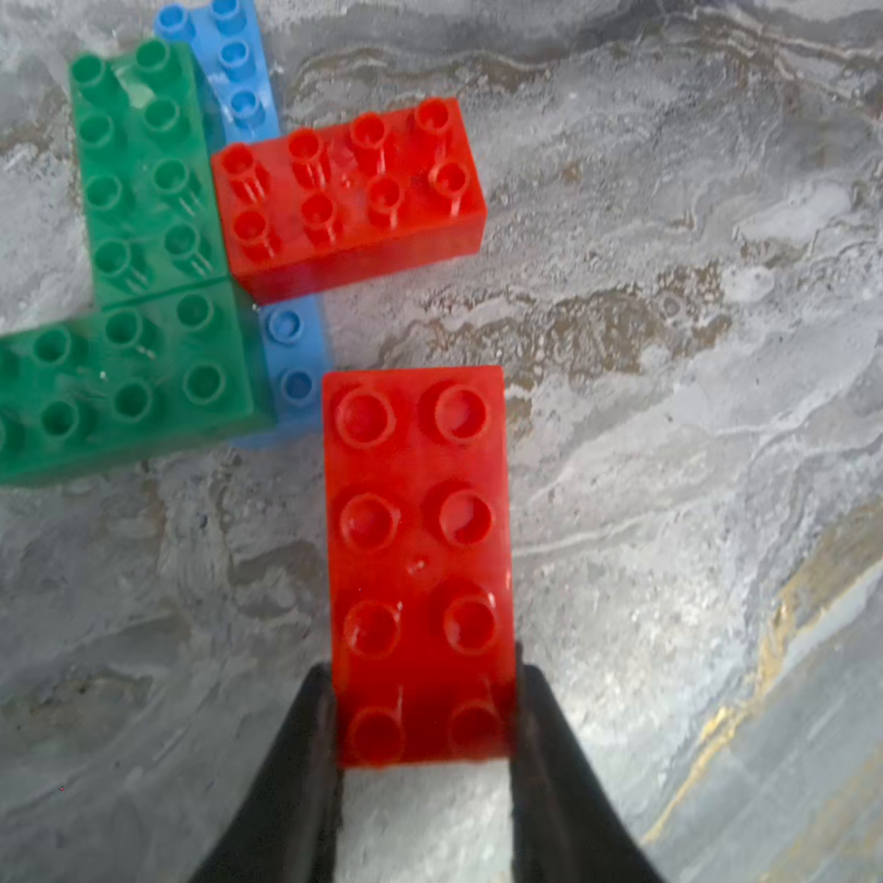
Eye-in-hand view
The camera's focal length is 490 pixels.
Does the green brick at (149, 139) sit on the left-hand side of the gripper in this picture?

Yes

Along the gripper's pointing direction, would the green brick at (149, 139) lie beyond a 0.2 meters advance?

No

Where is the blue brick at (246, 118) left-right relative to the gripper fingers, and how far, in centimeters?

Left: 5.1 centimeters

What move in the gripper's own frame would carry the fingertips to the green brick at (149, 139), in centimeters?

Left: 6.8 centimeters, up: 9.0 centimeters, forward: 7.4 centimeters

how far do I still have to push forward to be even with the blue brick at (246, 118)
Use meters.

Around 0.098 meters

